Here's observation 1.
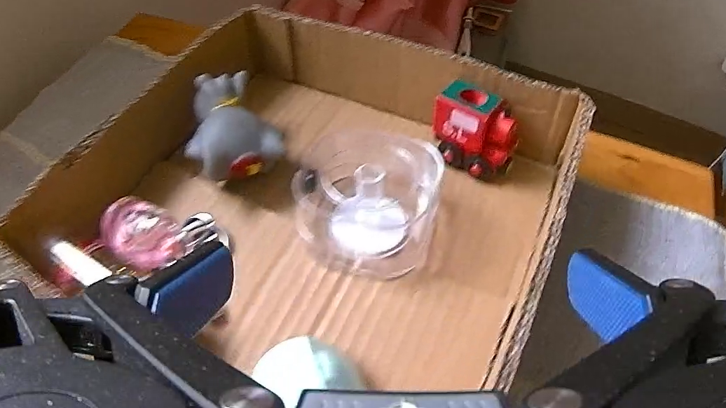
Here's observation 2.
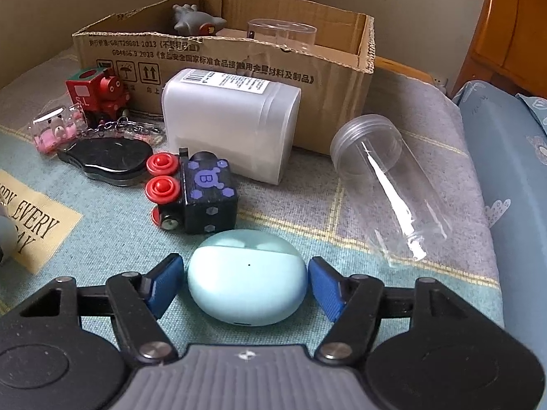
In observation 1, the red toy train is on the right.
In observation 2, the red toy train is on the left.
